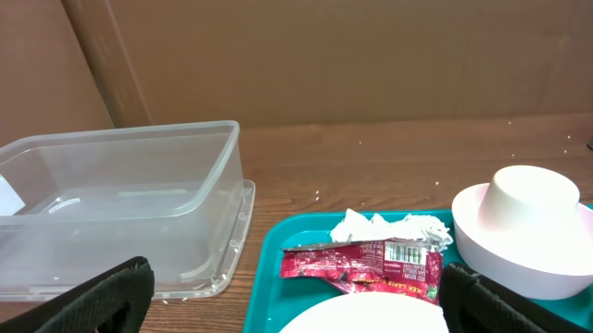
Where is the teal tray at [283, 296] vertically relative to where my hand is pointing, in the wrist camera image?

down 15.7 cm

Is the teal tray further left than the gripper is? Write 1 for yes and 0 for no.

1

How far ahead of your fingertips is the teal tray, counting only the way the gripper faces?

12.6 cm

